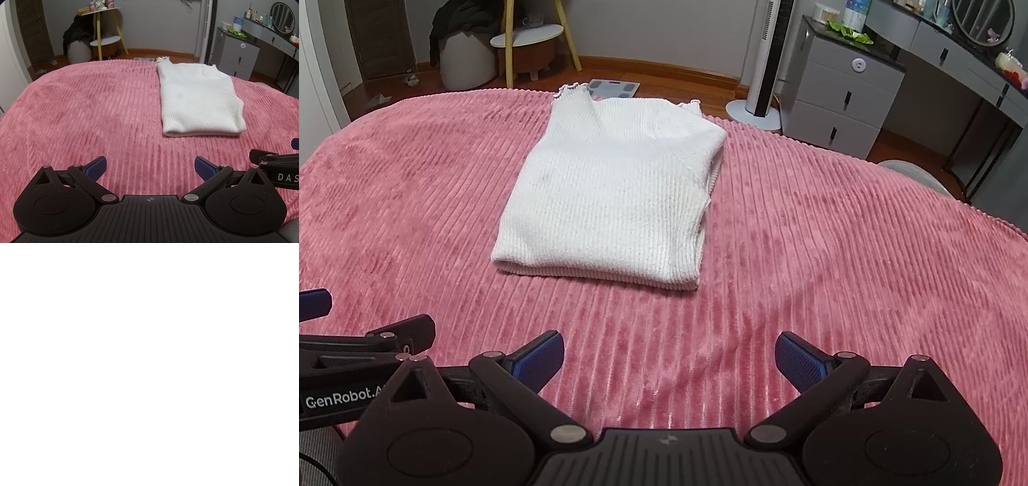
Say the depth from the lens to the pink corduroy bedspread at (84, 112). Approximately 0.347 m.
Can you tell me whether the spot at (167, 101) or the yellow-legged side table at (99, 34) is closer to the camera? The spot at (167, 101).
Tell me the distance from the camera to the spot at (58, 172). Approximately 0.084 m.
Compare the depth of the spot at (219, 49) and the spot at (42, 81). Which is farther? The spot at (219, 49).
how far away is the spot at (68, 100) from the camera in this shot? Approximately 0.375 m.
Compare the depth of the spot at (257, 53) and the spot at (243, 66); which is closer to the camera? The spot at (257, 53).
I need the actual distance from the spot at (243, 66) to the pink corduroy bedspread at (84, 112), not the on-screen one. Approximately 1.470 m.
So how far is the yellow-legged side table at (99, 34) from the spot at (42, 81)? Approximately 1.080 m.
